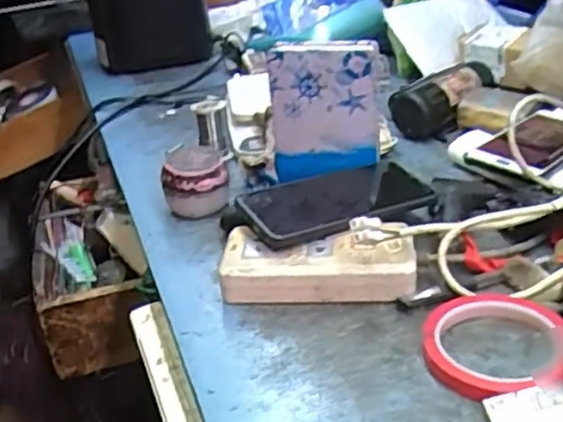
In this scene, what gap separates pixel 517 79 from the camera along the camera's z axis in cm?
77.0

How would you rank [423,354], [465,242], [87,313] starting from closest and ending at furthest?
[423,354] → [465,242] → [87,313]

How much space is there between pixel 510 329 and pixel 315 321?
13.8 cm

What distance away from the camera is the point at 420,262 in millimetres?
541

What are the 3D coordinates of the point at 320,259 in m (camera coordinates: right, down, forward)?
(0.030, 0.037, 0.527)

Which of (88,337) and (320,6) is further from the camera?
(320,6)

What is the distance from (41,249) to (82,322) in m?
0.12

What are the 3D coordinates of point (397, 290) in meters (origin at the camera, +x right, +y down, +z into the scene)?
(0.087, 0.059, 0.512)

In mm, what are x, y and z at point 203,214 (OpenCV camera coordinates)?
(-75, 4, 666)

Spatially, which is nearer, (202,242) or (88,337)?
(202,242)

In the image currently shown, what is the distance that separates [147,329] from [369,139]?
26.3cm

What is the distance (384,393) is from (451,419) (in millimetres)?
44

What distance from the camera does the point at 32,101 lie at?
4.698ft

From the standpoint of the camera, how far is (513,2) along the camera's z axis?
104.7cm

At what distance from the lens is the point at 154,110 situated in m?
0.96

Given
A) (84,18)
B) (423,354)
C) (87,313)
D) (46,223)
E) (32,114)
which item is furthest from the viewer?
(84,18)

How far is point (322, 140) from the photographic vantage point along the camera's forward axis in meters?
0.65

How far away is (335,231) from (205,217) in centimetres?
16.6

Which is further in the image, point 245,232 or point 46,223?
point 46,223

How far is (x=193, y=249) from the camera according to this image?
61.8 centimetres

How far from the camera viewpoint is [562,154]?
638 millimetres

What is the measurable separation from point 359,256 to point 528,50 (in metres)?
0.39

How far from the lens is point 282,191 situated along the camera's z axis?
0.65 m
